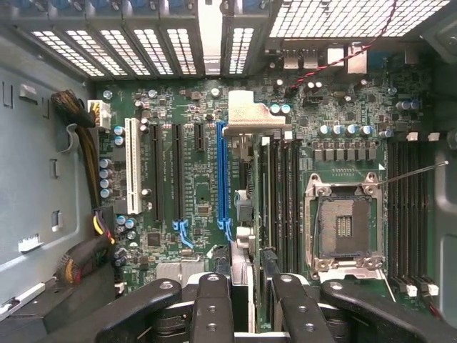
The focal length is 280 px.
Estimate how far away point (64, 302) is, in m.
0.170
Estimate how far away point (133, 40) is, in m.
0.178
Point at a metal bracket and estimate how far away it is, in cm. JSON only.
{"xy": [246, 118], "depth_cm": 12.8}
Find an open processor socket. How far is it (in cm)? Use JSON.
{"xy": [343, 229], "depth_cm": 27.0}
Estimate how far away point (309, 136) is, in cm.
26.8
